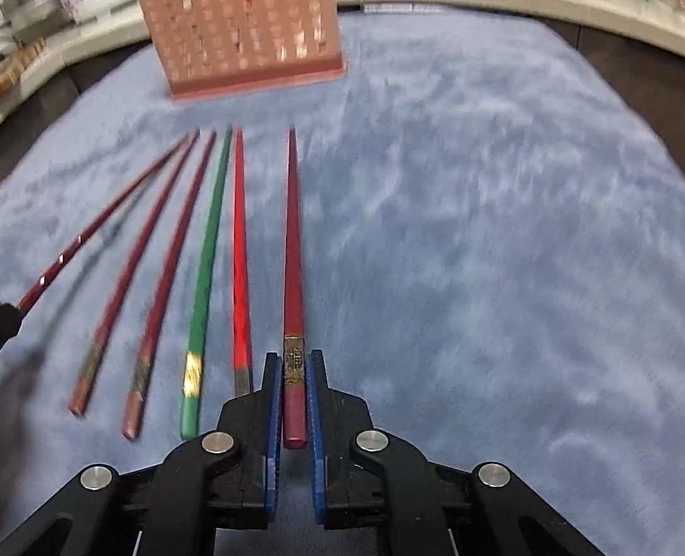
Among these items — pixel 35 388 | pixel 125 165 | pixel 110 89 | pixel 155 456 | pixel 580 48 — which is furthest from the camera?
pixel 580 48

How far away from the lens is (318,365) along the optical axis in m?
0.116

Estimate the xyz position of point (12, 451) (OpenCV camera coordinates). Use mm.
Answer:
(-173, 96, 139)

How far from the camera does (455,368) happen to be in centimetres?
15.7

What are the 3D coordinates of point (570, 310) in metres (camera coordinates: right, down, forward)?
(0.110, 0.016, 0.166)

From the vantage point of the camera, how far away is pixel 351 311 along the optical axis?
0.590 ft

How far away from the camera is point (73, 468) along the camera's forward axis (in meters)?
0.137

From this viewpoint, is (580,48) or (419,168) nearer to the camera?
(419,168)

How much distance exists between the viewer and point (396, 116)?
0.272 metres

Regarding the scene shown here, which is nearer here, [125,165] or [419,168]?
[419,168]

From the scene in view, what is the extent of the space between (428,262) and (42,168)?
1.285 feet

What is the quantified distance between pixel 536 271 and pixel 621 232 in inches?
2.85

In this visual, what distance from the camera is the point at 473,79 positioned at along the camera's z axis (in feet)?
0.992

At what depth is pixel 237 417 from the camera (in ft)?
0.282

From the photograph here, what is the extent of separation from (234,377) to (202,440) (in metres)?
0.091

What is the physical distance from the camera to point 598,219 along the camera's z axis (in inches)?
7.68

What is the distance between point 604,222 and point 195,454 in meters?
0.233

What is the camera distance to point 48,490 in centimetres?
12.8

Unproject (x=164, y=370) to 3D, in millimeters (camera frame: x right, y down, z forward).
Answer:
(-83, 45, 169)

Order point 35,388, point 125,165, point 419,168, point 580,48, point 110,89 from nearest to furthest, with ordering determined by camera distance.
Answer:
point 35,388 → point 419,168 → point 125,165 → point 110,89 → point 580,48

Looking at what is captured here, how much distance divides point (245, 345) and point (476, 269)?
115 mm

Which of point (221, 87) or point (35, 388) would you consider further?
point (221, 87)

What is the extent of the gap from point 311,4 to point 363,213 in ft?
0.702
